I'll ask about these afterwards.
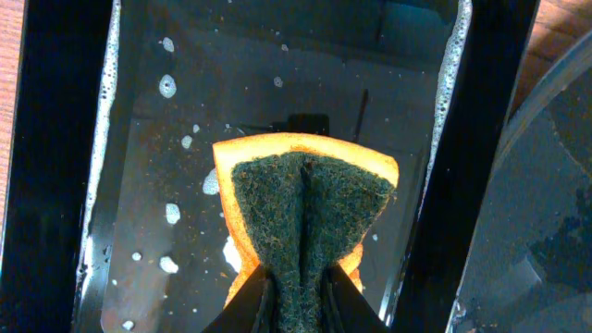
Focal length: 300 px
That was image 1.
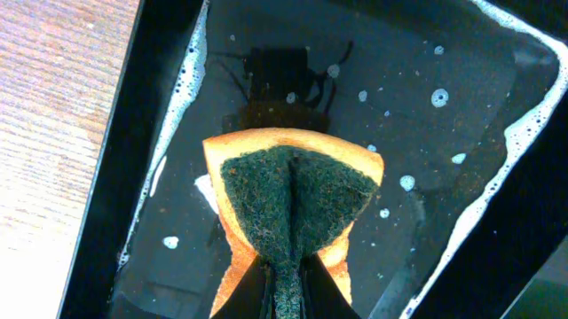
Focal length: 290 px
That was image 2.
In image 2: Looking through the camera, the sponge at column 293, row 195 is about 9 centimeters away.
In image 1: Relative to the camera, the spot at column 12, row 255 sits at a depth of 12 centimeters.
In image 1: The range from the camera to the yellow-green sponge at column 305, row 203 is 9 centimeters.
